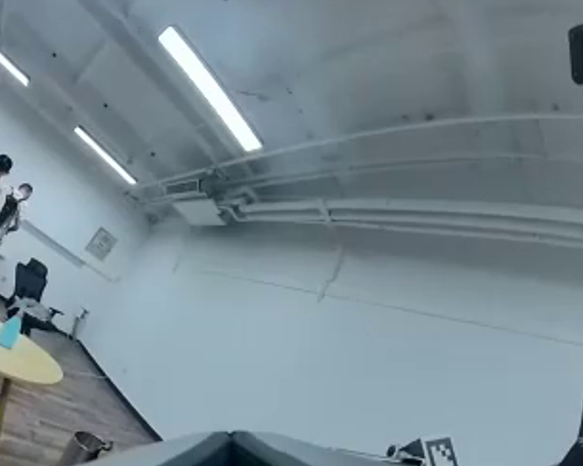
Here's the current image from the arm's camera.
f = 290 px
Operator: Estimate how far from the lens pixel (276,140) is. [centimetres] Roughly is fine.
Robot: I'd estimate 391 centimetres.
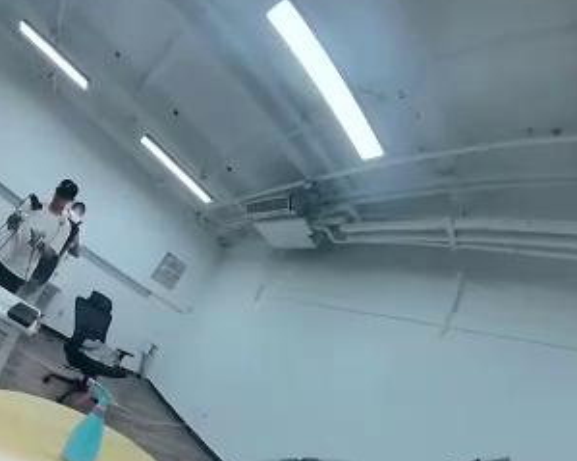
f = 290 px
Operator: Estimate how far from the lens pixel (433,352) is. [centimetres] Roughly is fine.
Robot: I'd estimate 228 centimetres.
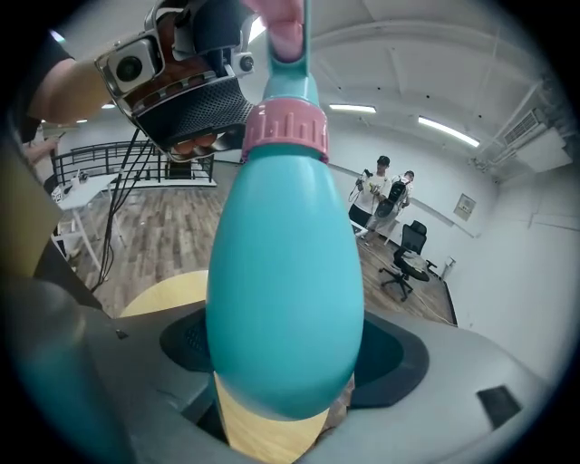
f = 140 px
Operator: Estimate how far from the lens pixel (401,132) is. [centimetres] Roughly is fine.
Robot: I'd estimate 302 centimetres.
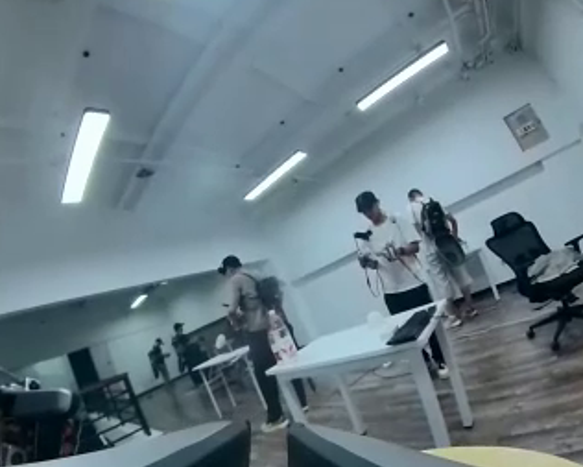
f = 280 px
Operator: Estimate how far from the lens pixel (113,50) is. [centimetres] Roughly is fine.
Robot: I'd estimate 234 centimetres.
